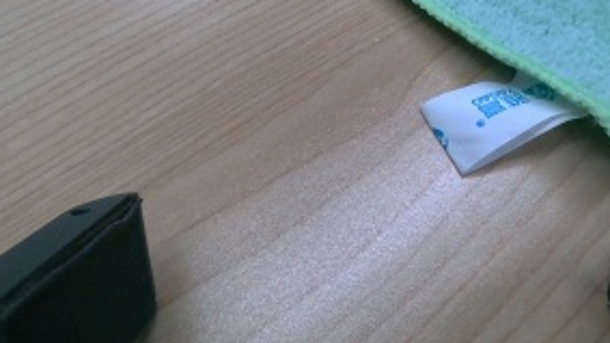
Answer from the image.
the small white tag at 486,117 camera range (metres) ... 0.107
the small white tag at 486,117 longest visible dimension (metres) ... 0.031
